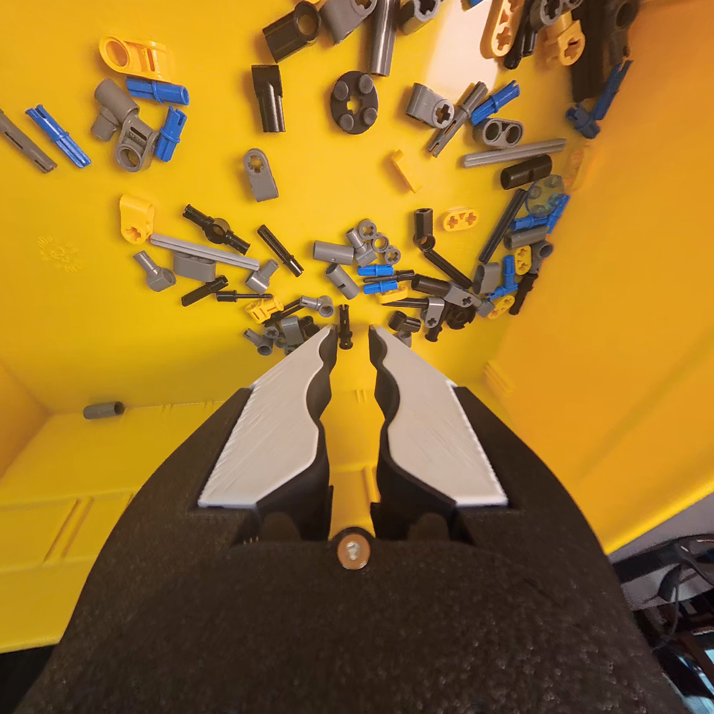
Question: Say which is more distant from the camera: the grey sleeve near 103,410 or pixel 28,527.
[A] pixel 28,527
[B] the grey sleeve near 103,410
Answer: [B]

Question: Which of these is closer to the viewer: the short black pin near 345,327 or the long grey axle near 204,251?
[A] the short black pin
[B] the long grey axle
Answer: [B]

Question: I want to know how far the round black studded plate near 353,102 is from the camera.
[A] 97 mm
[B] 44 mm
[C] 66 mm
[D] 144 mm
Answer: [A]

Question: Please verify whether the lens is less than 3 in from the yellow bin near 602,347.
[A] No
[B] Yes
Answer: [A]

